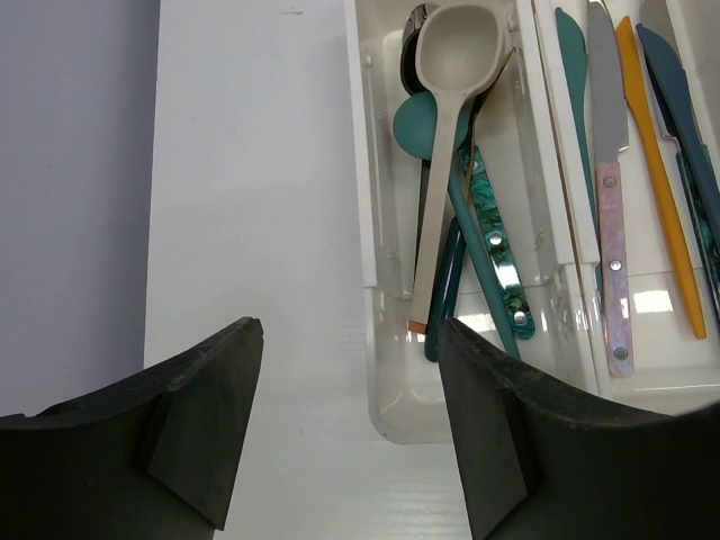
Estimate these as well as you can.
the white container near (515, 141) approach-axis distance ahead of gripper: 0.15 m.
left/right shift for the white container near (515, 141): Right 0.10 m.
the teal spoon near (416, 118) lateral displacement from the fingertips: Right 0.04 m.
